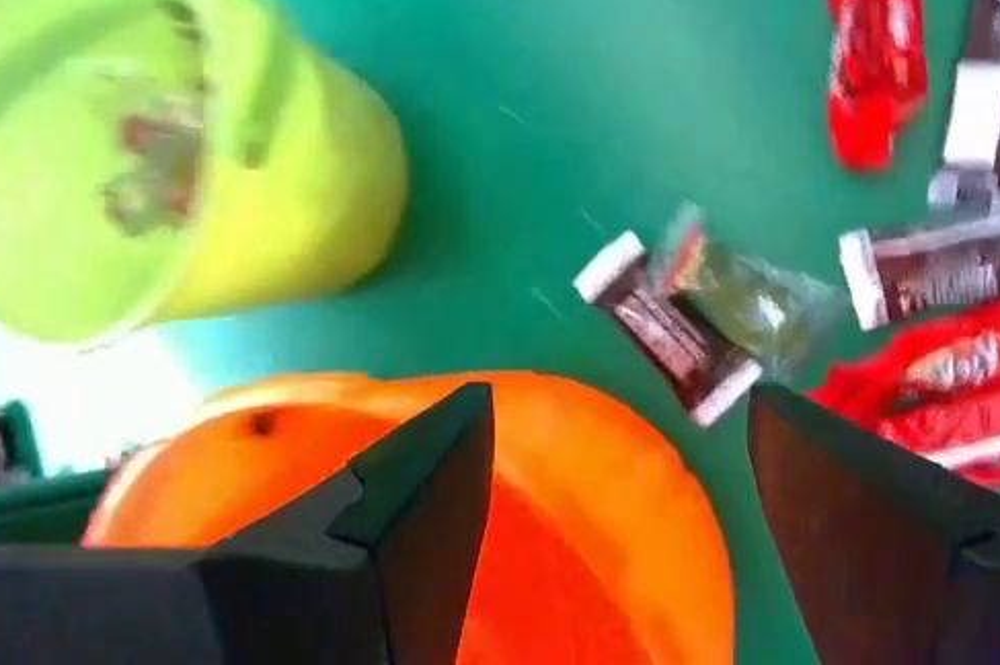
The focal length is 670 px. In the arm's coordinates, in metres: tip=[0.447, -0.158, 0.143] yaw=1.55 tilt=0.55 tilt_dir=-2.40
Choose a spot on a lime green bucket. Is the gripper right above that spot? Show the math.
Lime green bucket: at (165, 140)
Going straight down, the gripper lands at: (753, 366)
Offset right in the picture: about -0.214 m
Offset up in the picture: about 0.090 m
Picture right, in the arm's axes = (cos(yaw), sin(yaw)) = (cos(1.55), sin(1.55)) = (0.021, 1.000)
Picture up, in the arm's axes = (-sin(yaw), cos(yaw)) = (-1.000, 0.021)
Move = offset right * picture right + offset up * picture up = -0.214 * (0.021, 1.000) + 0.090 * (-1.000, 0.021) = (-0.094, -0.212) m
Target = tip + move = (0.447, -0.158) + (-0.094, -0.212) = (0.353, -0.370) m
Distance to move = sqrt((-0.094)^2 + (-0.212)^2) = 0.232 m
Lined up (within 0.02 m)? 0.232 >= 0.02, so no
